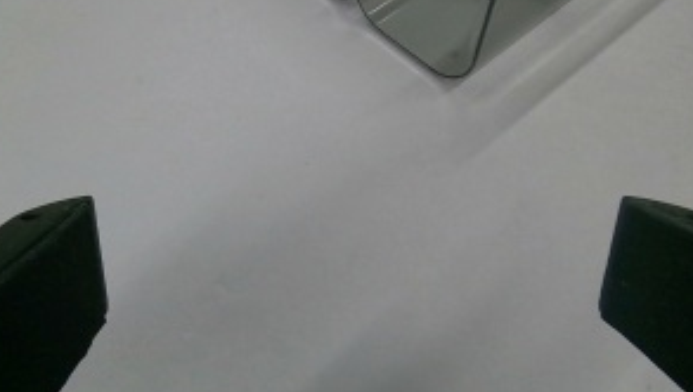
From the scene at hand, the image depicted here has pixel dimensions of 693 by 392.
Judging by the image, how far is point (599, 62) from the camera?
0.201 m

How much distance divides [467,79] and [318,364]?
11.9 centimetres

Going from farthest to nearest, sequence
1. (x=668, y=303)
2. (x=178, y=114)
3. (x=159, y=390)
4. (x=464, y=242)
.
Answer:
(x=178, y=114)
(x=464, y=242)
(x=159, y=390)
(x=668, y=303)

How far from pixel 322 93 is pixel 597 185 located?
10.1 centimetres

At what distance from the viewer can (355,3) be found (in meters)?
0.219

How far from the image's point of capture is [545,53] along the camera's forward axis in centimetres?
20.4

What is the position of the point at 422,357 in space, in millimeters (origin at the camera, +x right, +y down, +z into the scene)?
(22, 47, 148)

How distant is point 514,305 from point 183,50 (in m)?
0.158

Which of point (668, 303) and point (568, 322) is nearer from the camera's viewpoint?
point (668, 303)

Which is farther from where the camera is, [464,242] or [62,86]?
[62,86]

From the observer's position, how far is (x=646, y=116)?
18.9 centimetres

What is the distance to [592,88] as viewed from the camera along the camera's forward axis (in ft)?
0.642

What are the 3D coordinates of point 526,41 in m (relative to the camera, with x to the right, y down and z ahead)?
(0.070, -0.061, 0.208)

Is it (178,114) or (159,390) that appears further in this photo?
(178,114)

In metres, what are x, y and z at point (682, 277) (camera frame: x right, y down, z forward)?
(0.051, 0.012, 0.080)

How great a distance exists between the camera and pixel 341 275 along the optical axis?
161 millimetres

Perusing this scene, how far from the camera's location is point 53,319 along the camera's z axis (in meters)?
0.072

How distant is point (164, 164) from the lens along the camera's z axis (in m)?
0.182

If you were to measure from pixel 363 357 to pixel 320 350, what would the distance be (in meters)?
0.013

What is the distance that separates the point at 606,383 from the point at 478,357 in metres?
0.035

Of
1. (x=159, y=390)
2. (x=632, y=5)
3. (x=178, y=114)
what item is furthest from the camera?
(x=632, y=5)

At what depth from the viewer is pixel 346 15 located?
216mm
